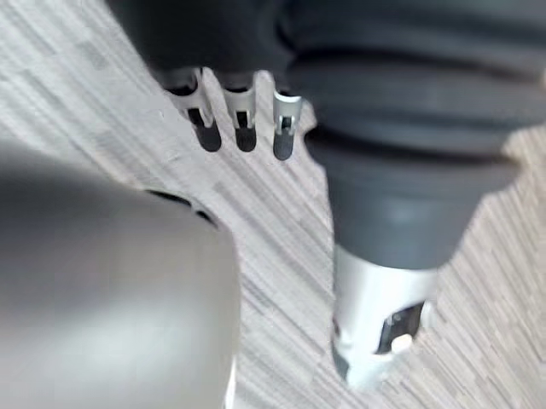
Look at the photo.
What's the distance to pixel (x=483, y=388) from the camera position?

Roughly 109.6cm.

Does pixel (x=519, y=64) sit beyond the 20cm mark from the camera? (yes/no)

No.

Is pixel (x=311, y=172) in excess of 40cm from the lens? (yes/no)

Yes.

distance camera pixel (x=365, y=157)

Roughly 8.4cm.

